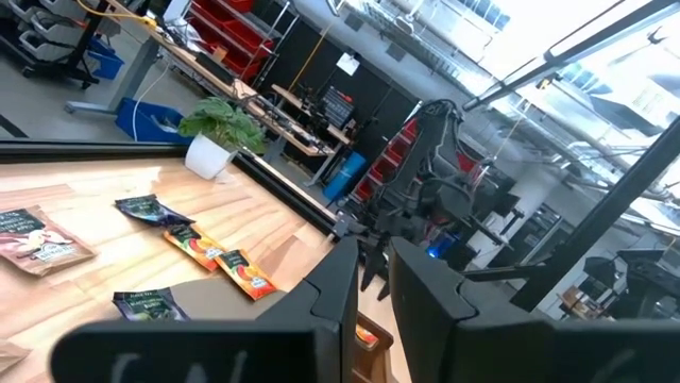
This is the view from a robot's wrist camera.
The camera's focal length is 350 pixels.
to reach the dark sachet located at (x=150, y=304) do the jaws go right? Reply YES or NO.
NO
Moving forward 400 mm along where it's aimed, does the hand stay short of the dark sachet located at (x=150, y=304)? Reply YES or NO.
NO
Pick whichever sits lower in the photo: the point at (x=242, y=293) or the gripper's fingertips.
the point at (x=242, y=293)
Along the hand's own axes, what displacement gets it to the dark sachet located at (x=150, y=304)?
left by 179 mm, down by 136 mm and forward by 150 mm
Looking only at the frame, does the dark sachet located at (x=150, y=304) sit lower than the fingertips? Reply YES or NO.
YES
